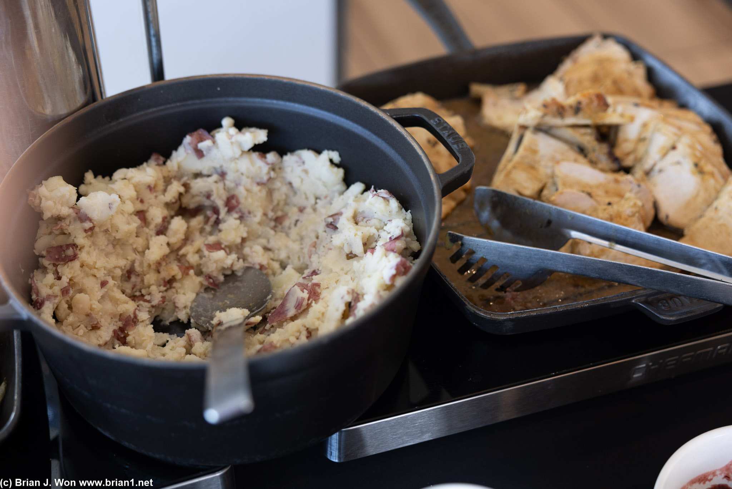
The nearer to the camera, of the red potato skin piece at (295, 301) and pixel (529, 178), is the red potato skin piece at (295, 301).
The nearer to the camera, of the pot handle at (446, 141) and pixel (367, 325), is pixel (367, 325).
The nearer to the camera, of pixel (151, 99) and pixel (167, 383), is pixel (167, 383).
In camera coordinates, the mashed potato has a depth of 54 cm.
